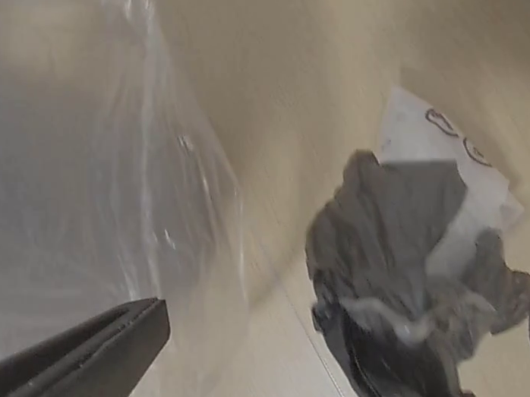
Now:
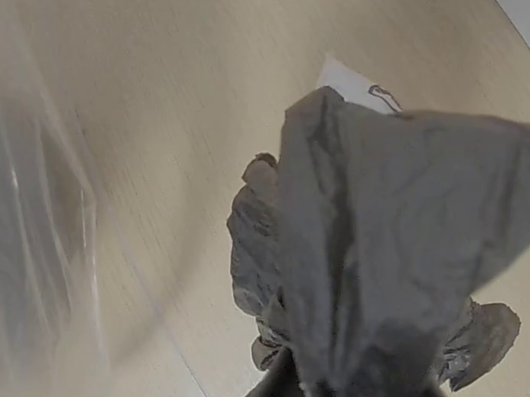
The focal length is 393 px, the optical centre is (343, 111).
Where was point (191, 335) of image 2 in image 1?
[302, 290]
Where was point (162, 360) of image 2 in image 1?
[278, 310]
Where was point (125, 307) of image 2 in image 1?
[251, 269]
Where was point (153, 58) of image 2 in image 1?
[269, 78]
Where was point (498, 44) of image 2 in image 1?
out of view
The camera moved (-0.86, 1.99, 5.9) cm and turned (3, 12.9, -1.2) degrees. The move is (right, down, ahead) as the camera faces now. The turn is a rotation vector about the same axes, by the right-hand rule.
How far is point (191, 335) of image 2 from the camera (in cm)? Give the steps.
In image 1: (302, 290)
Lens distortion: too large to triangulate
Depth ~ 18.5 cm
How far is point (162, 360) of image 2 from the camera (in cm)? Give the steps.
In image 1: (278, 310)
Lens distortion: too large to triangulate
Depth ~ 18.0 cm
